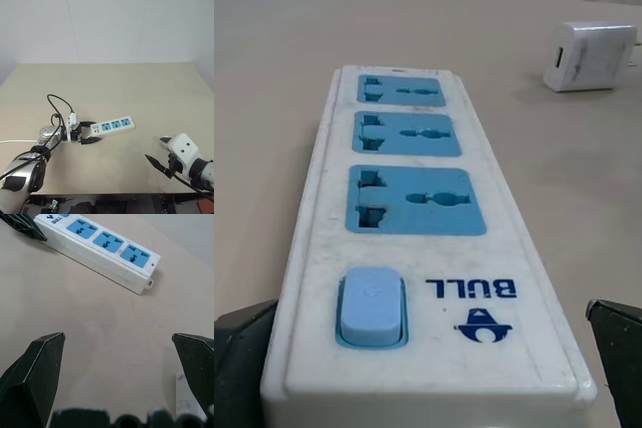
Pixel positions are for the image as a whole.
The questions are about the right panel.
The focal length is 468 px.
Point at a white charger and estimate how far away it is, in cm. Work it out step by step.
Location: (592, 57)
Endpoints: (550, 58), (630, 58)
Apparent size = 630 − 550 = 80 px
True size ≈ 5.0 cm
Distance from the camera = focal length × true size / apparent size = 468 × 5.0 / 80 = 29.2 cm
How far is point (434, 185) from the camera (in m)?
0.127
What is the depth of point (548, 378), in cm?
7.9
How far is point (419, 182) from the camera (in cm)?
12.7
